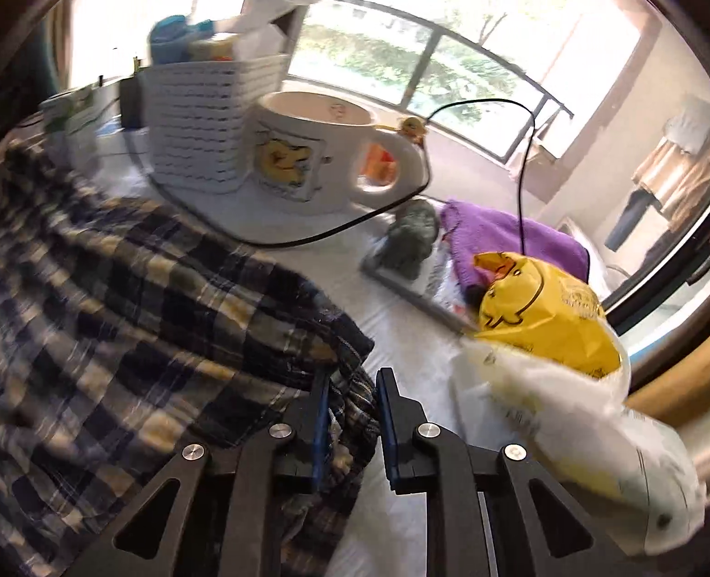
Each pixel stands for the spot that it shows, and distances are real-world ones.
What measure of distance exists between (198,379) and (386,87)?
180.8cm

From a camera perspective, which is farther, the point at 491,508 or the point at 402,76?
the point at 402,76

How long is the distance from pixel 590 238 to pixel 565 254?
1.89 meters

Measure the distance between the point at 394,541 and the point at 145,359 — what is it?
0.458ft

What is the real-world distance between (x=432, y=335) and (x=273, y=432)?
0.13m

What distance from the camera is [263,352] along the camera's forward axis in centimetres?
10.7

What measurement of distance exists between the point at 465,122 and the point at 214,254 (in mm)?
1874

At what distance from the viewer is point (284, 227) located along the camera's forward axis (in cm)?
19.6

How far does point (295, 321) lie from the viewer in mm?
120

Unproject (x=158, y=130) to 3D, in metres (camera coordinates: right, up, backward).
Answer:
(-0.149, 0.125, -0.153)

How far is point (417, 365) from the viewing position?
15.8 cm

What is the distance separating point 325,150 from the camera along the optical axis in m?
0.17

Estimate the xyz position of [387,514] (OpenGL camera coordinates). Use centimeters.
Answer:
(1.5, -10.6, -10.1)

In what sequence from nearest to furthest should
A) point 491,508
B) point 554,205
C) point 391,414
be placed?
point 491,508 < point 391,414 < point 554,205

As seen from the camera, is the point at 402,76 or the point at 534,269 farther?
the point at 402,76

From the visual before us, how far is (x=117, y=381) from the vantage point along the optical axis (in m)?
0.08

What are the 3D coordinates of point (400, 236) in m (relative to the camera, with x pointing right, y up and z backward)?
(0.029, 0.033, -0.175)

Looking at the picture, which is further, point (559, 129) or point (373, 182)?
point (559, 129)

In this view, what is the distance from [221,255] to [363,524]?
0.15 m

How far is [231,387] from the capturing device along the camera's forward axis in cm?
9.6

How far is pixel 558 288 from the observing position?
0.14 metres

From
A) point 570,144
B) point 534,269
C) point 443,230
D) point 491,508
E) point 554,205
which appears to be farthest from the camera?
point 554,205

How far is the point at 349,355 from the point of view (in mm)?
109
